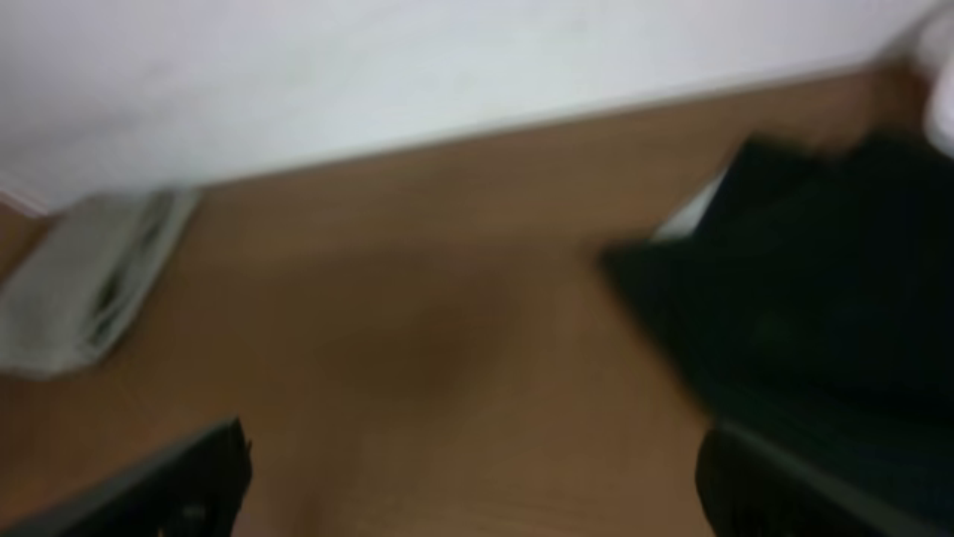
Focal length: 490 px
finger-to-black fabric at <793, 305> gap (m): 0.35
